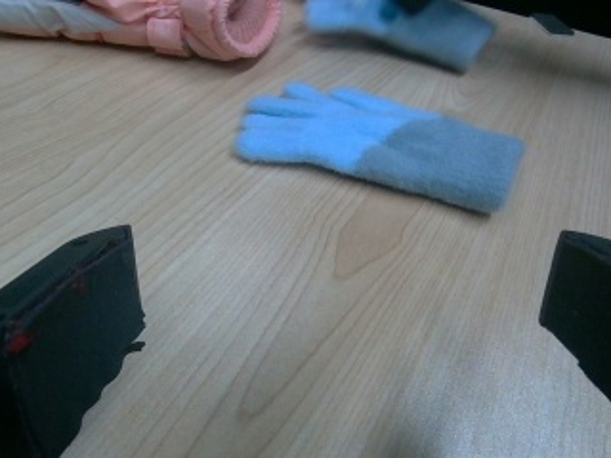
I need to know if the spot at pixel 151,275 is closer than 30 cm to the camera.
Yep

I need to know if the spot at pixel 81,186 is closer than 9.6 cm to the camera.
Nope

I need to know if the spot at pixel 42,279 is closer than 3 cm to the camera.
Nope

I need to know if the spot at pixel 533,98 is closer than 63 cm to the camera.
Yep

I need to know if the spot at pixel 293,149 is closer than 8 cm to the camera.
Nope

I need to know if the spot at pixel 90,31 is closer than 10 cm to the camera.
Nope

